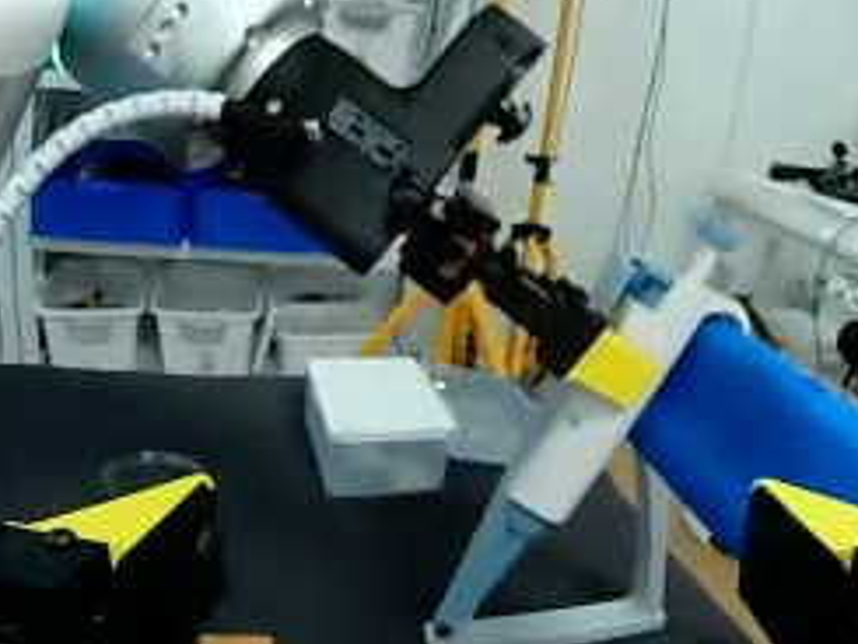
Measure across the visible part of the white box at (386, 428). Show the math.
True span ≈ 11.6 cm
Edges: (309, 428), (453, 428)
Span in pixels = 453 − 309 = 144 px
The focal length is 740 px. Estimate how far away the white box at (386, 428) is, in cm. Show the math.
Depth = focal length × true span ÷ span in pixels = 740 × 11.6 ÷ 144 = 59.6 cm
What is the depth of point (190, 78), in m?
0.25
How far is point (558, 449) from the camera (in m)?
0.30
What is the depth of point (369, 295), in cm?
236.8
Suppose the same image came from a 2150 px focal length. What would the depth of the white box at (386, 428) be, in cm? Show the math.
Depth = focal length × true span ÷ span in pixels = 2150 × 11.6 ÷ 144 = 173.2 cm
